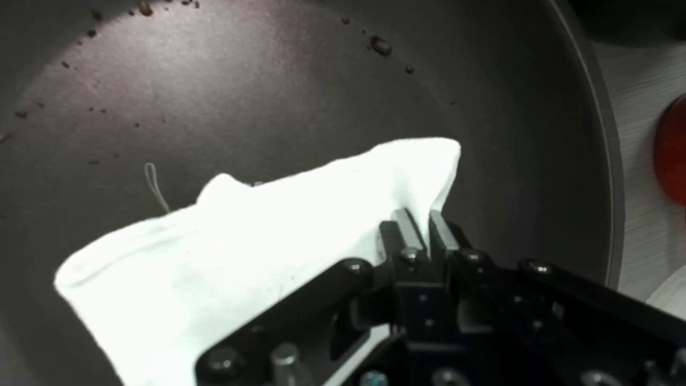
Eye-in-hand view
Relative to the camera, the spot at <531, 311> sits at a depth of 0.095 metres.
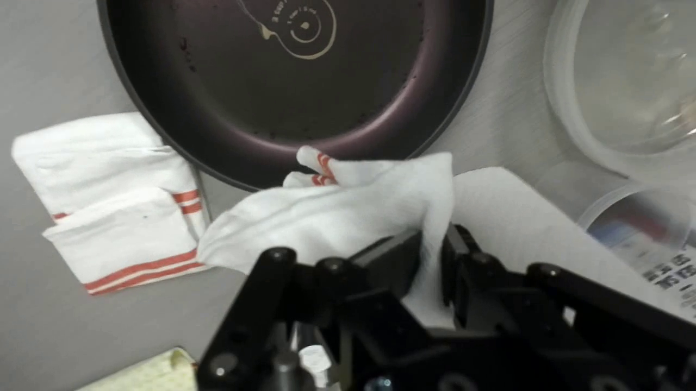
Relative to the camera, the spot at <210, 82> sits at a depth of 0.383 metres.
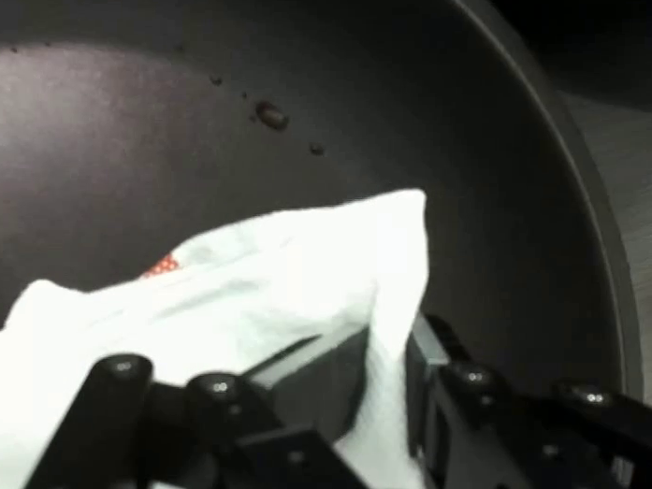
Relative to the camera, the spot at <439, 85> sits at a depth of 0.193 metres.
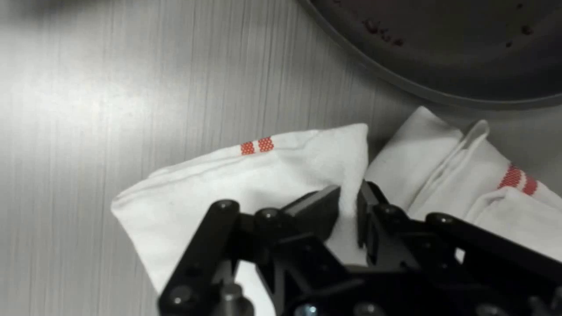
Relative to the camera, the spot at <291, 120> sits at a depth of 0.230 metres.
